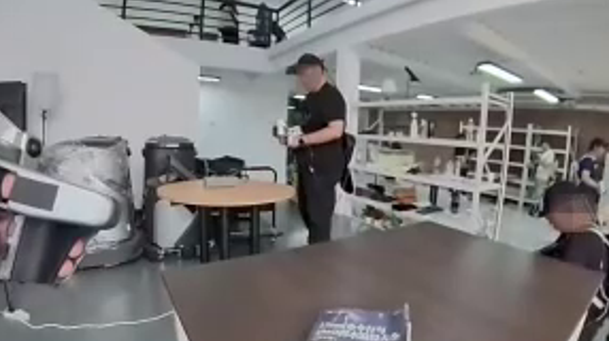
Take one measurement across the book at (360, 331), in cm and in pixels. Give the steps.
True span ≈ 18.3 cm
Endpoints: (311, 331), (412, 331)
Span in the image = 412 − 311 = 101 px
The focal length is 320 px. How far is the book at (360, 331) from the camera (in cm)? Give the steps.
Depth = focal length × true span ÷ span in the image = 320 × 18.3 ÷ 101 = 58.0 cm
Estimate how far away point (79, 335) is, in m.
1.558
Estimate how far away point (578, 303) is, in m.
0.697
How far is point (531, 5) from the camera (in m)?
2.098
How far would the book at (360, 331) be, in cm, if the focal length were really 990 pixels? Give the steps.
Depth = focal length × true span ÷ span in the image = 990 × 18.3 ÷ 101 = 179.4 cm
